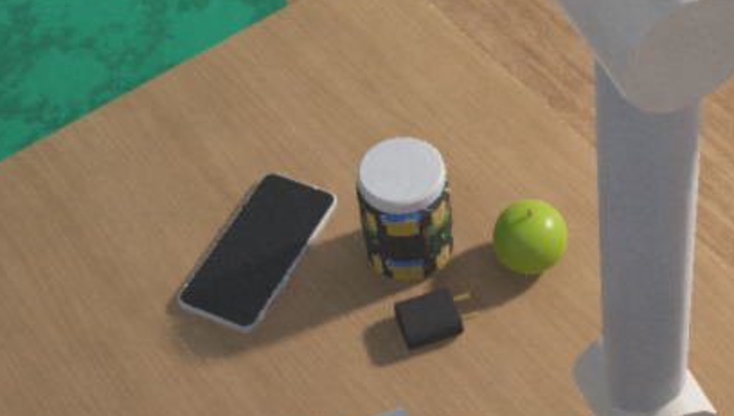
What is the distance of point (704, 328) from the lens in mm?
1095

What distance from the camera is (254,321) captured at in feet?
3.71

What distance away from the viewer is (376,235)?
1108 mm

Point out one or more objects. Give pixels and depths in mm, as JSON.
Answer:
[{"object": "phone", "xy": [258, 253], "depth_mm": 1173}, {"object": "plug", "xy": [430, 317], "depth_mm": 1102}, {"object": "jar", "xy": [405, 209], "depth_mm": 1075}]

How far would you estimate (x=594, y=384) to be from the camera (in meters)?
0.92

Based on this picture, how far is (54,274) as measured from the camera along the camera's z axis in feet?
3.90

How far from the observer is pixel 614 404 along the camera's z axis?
35.44 inches

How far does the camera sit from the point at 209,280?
3.809ft

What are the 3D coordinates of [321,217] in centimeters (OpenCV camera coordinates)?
(-3.8, 0.7, 118.9)

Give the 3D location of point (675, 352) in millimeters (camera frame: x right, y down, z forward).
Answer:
(184, 86, 839)

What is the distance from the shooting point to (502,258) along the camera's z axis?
1122 millimetres
